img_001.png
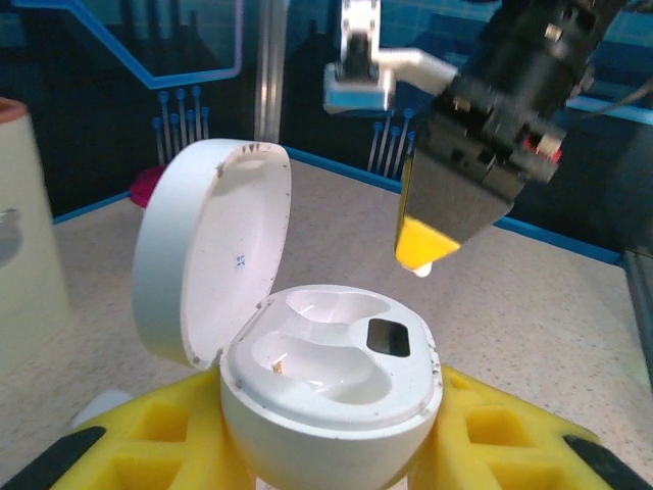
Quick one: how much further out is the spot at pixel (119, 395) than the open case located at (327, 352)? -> about 23 centimetres
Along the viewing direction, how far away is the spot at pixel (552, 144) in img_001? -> about 18 centimetres
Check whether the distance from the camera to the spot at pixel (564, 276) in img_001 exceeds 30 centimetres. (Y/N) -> Y
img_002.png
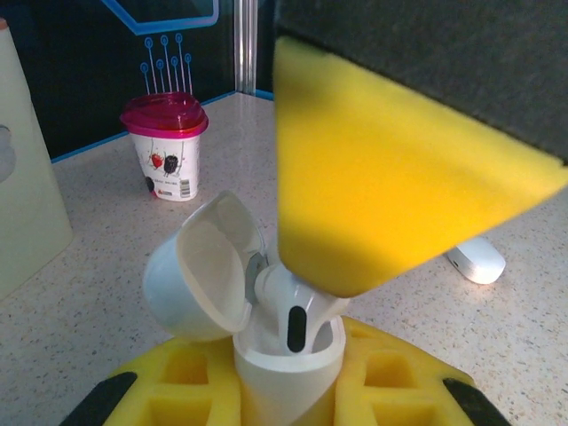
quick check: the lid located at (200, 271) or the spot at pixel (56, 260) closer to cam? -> the lid located at (200, 271)
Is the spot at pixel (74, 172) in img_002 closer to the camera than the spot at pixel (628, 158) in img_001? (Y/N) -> Y
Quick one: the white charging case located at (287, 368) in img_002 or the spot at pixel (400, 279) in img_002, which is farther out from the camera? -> the spot at pixel (400, 279) in img_002
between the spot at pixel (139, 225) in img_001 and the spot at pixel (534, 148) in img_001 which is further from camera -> the spot at pixel (139, 225) in img_001
